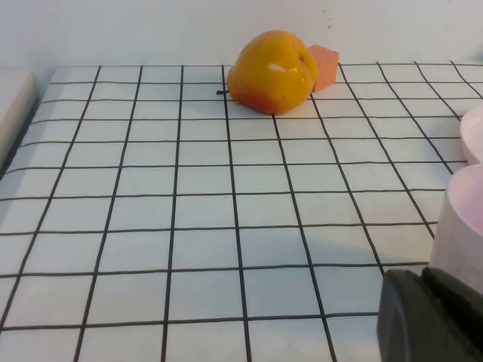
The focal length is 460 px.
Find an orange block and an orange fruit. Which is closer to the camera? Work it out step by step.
Orange block: at (322, 67), depth ≈ 51.1 cm
Orange fruit: at (272, 72), depth ≈ 44.4 cm
Compare the depths: 44.4 < 51.1
Answer: orange fruit
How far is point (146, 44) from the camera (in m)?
0.554
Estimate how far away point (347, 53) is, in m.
0.587
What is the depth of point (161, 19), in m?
0.537
